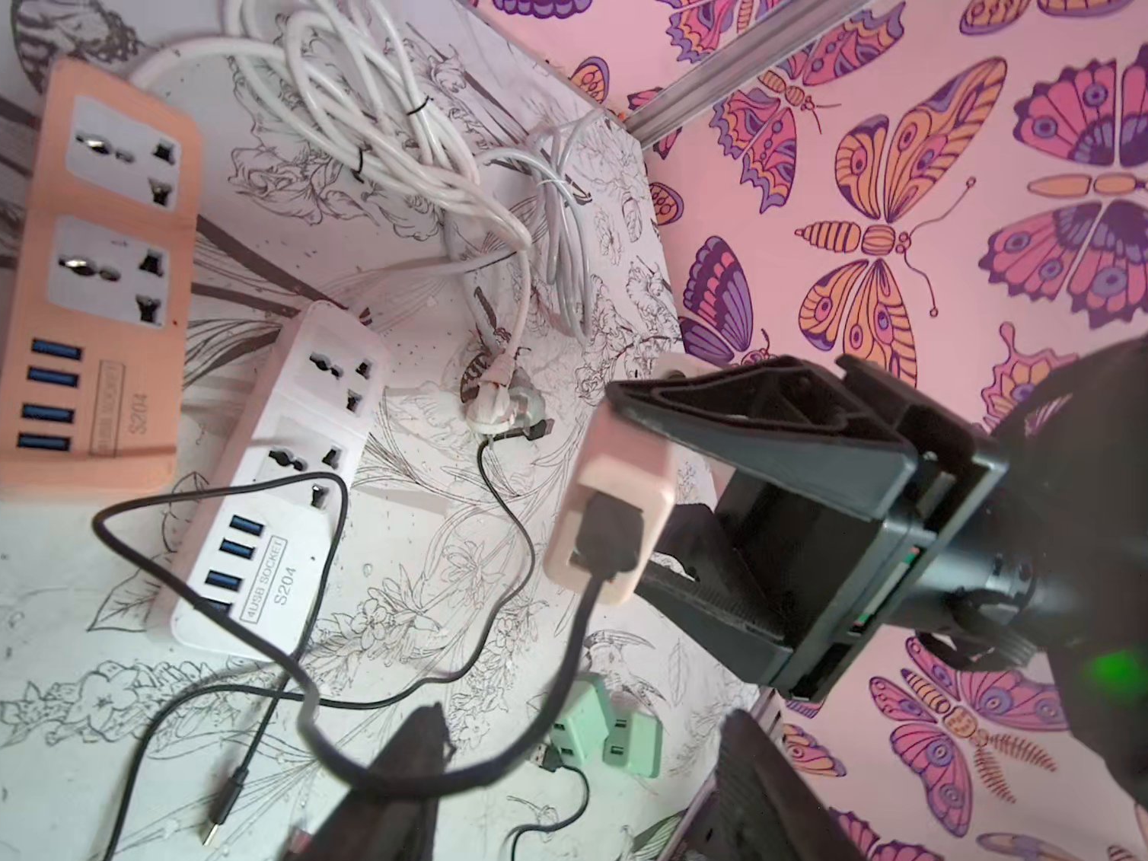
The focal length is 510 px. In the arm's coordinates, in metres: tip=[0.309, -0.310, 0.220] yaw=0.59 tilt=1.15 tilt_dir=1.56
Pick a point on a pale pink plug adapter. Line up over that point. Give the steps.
Pale pink plug adapter: at (621, 460)
Spot straight below the gripper: (196, 701)
Error right in the image ≈ 0.013 m
Error up in the image ≈ 0.055 m
Image right, in the arm's axes = (cos(yaw), sin(yaw)) = (cos(0.59), sin(0.59)) = (0.831, 0.556)
Image up, in the arm's axes = (-sin(yaw), cos(yaw)) = (-0.556, 0.831)
Move = error right * image right + error up * image up = 0.013 * (0.831, 0.556) + 0.055 * (-0.556, 0.831) = (-0.020, 0.053) m
Target = tip + move = (0.309, -0.310) + (-0.020, 0.053) = (0.289, -0.257) m
Distance to move = sqrt((-0.020)^2 + 0.053^2) = 0.057 m
Lined up before moving (within 0.02 m)? 0.057 >= 0.02, so no
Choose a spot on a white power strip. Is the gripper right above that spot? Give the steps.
White power strip: at (275, 473)
Spot straight below the gripper: (196, 701)
Error right in the image ≈ -0.001 m
Error up in the image ≈ 0.087 m
Image right, in the arm's axes = (cos(yaw), sin(yaw)) = (cos(0.59), sin(0.59)) = (0.831, 0.556)
Image up, in the arm's axes = (-sin(yaw), cos(yaw)) = (-0.556, 0.831)
Move = error right * image right + error up * image up = -0.001 * (0.831, 0.556) + 0.087 * (-0.556, 0.831) = (-0.049, 0.072) m
Target = tip + move = (0.309, -0.310) + (-0.049, 0.072) = (0.260, -0.238) m
Distance to move = sqrt((-0.049)^2 + 0.072^2) = 0.087 m
Lined up (within 0.02 m)? 0.087 >= 0.02, so no
